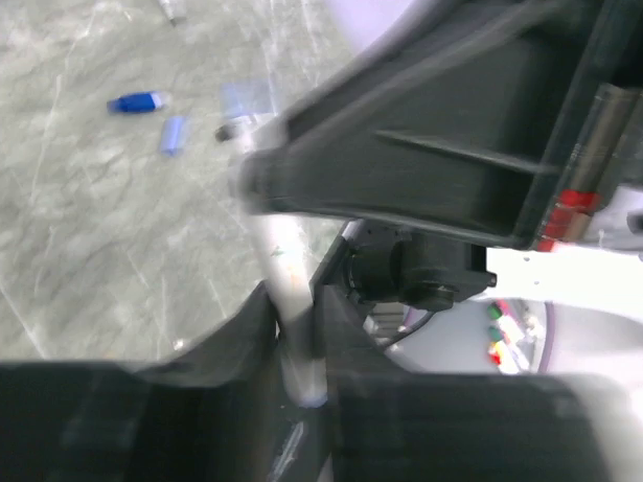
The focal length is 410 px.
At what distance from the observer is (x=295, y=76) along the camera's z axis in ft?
1.487

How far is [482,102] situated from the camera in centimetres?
10.0

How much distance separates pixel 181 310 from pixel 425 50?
0.274 meters

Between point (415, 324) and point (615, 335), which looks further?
point (615, 335)

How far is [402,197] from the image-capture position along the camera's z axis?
0.350 feet

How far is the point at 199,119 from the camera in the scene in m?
0.355

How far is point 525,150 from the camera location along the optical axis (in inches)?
4.22

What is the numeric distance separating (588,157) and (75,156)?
11.68 inches

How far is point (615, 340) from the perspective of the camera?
2.915 feet

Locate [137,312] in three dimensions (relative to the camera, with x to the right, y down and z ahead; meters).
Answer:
(-0.133, 0.051, 0.292)

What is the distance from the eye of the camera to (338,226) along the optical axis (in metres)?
0.466

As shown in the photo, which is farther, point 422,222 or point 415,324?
point 415,324

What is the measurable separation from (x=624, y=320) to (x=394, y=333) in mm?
641

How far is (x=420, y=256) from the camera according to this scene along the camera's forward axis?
1.210ft

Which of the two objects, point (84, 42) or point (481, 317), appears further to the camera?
point (481, 317)

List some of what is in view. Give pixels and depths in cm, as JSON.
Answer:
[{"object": "white pen barrel", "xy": [265, 226], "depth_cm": 10.5}, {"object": "blue cap", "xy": [137, 100], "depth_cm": 30.5}]

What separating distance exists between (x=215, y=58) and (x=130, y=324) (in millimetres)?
249

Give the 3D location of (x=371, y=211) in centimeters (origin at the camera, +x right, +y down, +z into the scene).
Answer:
(1.3, -0.8, 10.6)
